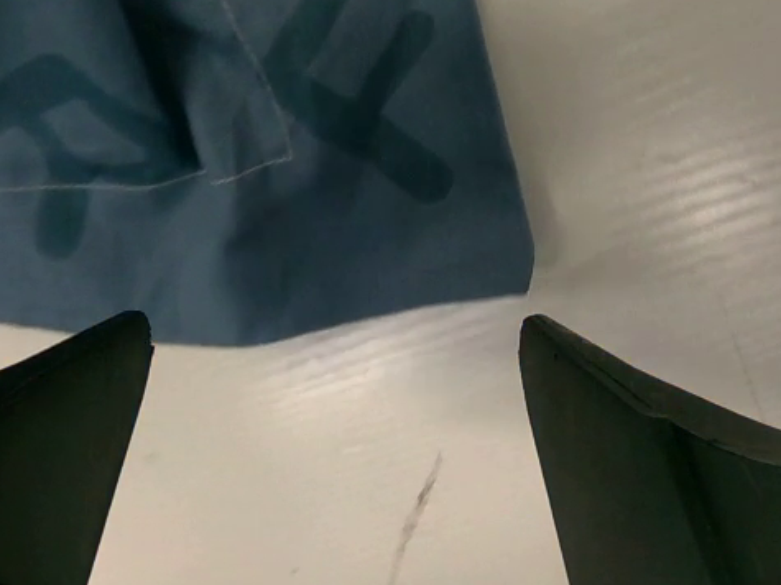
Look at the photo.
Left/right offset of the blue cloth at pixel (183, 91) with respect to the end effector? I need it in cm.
left: 3.4 centimeters
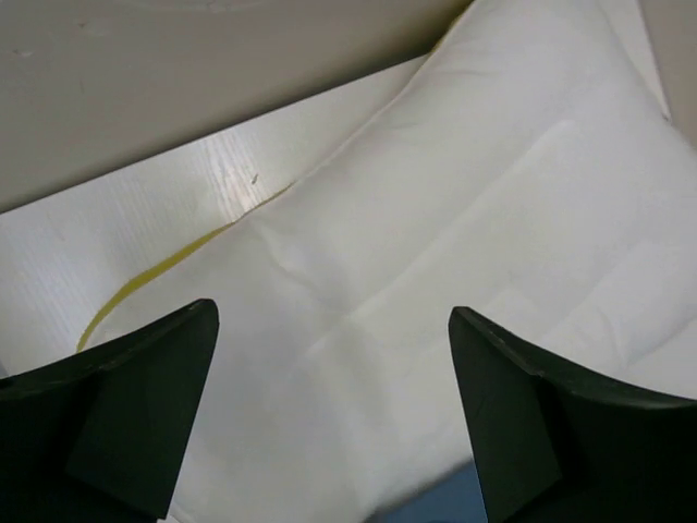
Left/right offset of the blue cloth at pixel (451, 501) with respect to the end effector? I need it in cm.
right: 8.5 centimeters
